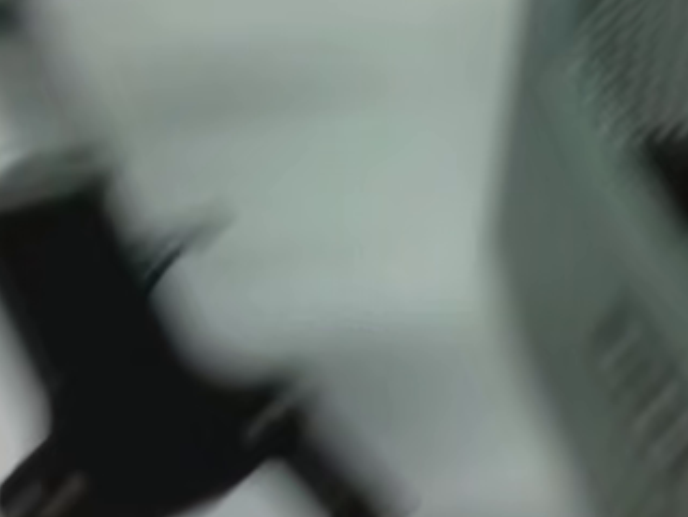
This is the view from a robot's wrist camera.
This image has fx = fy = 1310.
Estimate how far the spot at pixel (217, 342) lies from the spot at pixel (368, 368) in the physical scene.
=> 0.061 m
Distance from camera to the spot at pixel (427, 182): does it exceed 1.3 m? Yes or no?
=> No
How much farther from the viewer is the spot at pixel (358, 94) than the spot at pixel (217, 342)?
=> 0.102 m
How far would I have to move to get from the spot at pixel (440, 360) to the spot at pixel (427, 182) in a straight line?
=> 0.100 m
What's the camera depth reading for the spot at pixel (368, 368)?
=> 0.525 m
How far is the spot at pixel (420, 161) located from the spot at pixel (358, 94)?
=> 0.052 m
